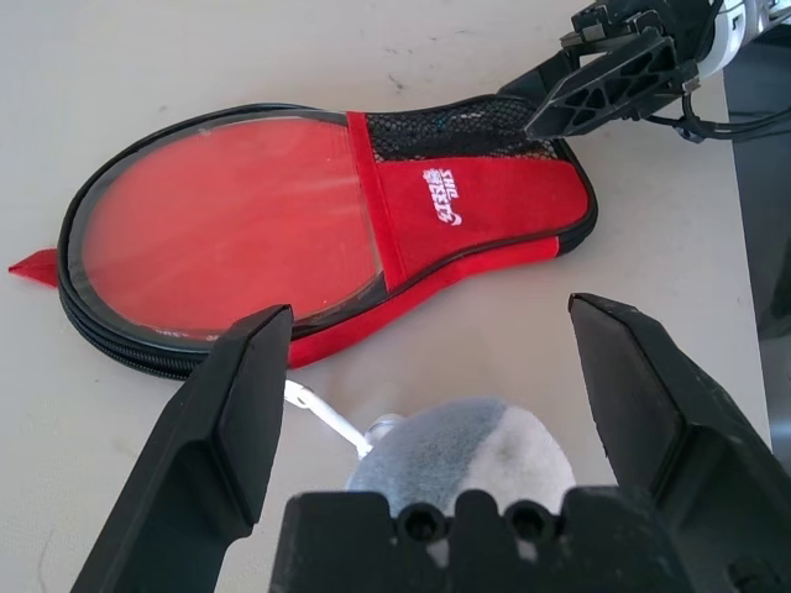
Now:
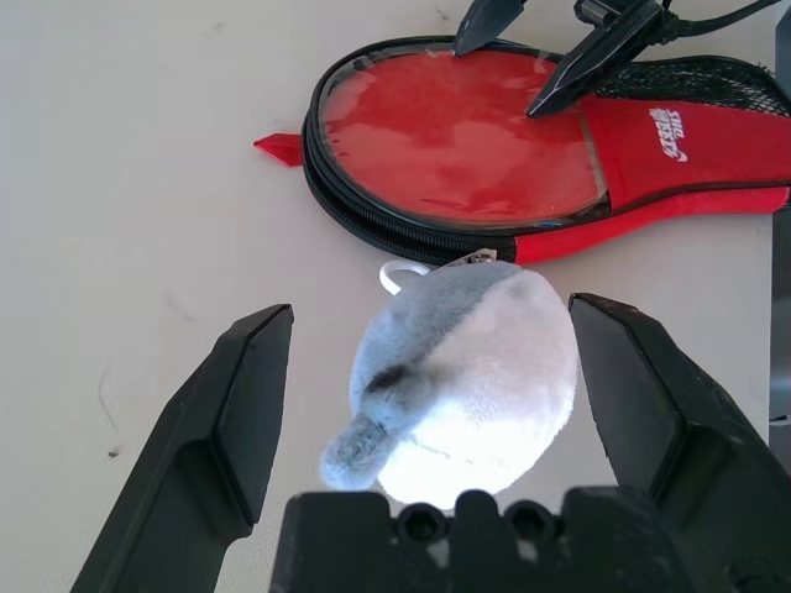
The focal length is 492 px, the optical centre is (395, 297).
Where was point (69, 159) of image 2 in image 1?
out of view
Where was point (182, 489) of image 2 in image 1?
on the gripper
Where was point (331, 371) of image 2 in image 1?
hidden
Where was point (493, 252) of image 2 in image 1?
hidden
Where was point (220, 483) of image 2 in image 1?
on the gripper
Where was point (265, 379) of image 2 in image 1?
on the gripper
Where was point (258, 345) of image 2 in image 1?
on the gripper
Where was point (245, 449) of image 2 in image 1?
on the gripper
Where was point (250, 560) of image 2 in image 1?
out of view
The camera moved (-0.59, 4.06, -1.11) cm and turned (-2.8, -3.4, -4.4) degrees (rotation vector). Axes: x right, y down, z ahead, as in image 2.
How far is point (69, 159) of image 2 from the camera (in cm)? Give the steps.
Same point in image 1: out of view, so can't triangulate
Depth by eye ≈ 28.6 cm
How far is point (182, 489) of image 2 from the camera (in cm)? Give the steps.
Same point in image 1: it moves with the camera, so can't triangulate
Depth by eye ≈ 7.4 cm
